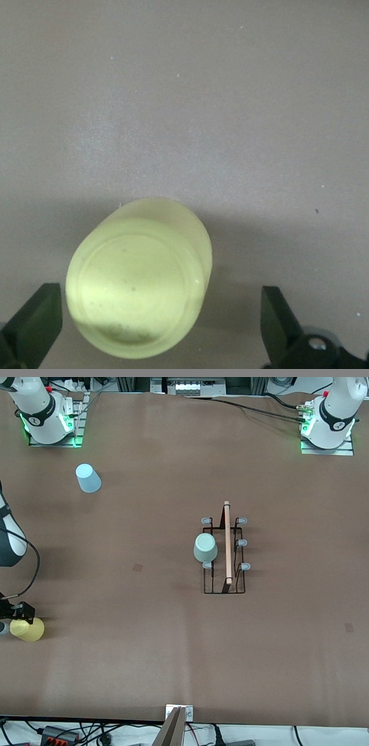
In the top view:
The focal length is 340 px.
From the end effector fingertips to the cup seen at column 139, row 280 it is 0.036 metres.
